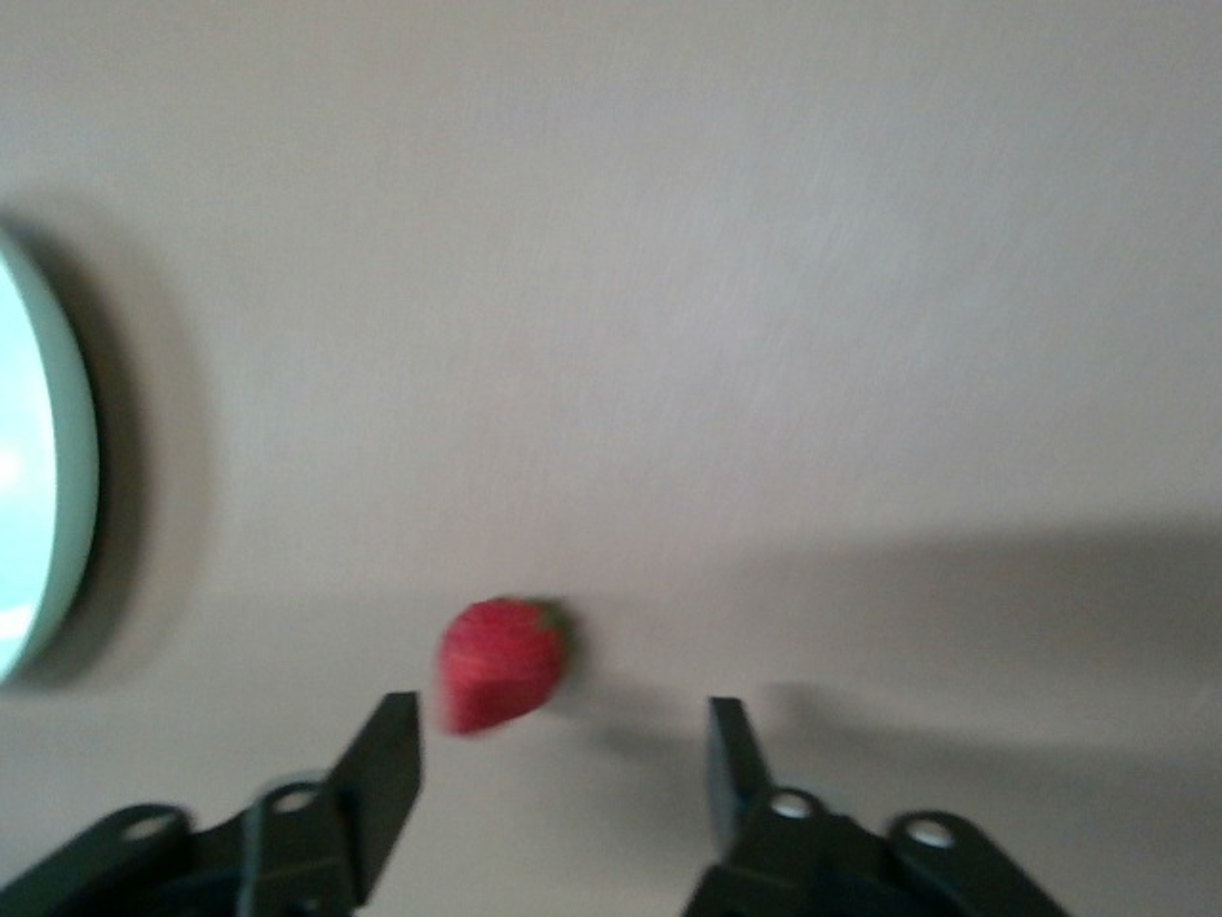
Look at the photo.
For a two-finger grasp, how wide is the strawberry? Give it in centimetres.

Roughly 3.4 centimetres.

